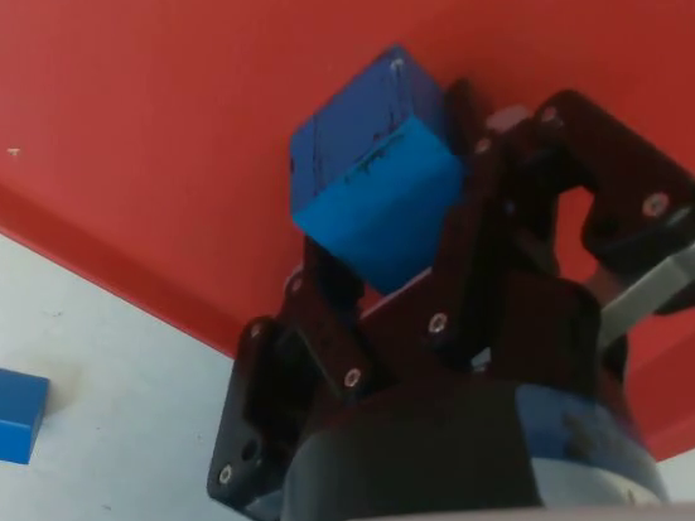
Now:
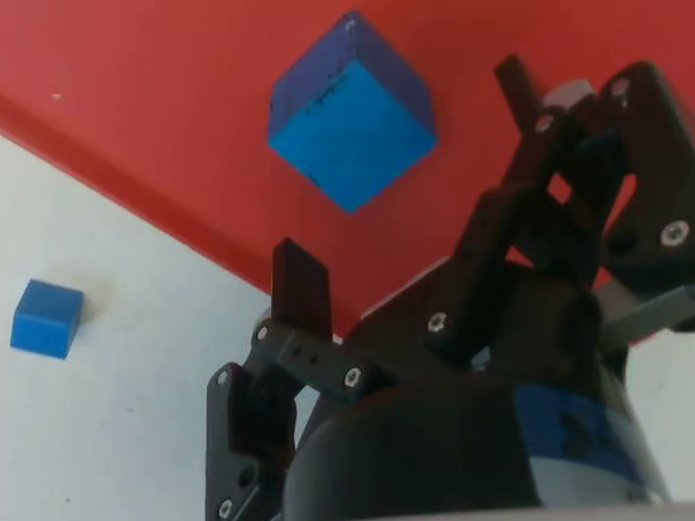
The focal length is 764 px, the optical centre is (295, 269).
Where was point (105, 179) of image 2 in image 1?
[76, 253]
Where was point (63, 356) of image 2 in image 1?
[26, 461]
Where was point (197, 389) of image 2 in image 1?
[188, 483]
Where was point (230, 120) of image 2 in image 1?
[233, 179]
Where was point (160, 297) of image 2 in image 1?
[144, 383]
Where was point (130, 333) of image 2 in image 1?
[107, 424]
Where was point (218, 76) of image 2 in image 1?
[220, 126]
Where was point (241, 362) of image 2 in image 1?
hidden
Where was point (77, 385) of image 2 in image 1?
[43, 481]
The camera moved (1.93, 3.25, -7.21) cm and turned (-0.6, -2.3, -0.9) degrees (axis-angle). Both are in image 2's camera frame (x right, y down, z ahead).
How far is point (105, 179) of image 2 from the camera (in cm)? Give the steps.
Same point in image 1: (76, 253)
Lens distortion: small
With the camera's turn undone = (76, 253) rotated by (0.6, 2.3, 0.9) degrees = (109, 242)
Parallax in y = 242 - 179 = 63 px
Pixels from centre = 242 - 269 = -27 px
Depth = (focal length * move down - pixels from centre * move ahead) / parallax = (764 * 3.25 - (-27) * (-7.21)) / 63 = (2483 - 194.67) / 63 = 2288.33 / 63 = 36.3 cm
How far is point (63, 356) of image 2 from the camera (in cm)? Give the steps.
Same point in image 1: (26, 461)
Lens distortion: small
With the camera's turn undone = (26, 461) rotated by (0.6, 2.3, 0.9) degrees = (58, 446)
Parallax in y = 446 - 356 = 90 px
Pixels from centre = 446 - 269 = 177 px
Depth = (focal length * move down - pixels from centre * move ahead) / parallax = (764 * 3.25 - 177 * (-7.21)) / 90 = (2483 - (-1276.17)) / 90 = 3759.17 / 90 = 41.8 cm
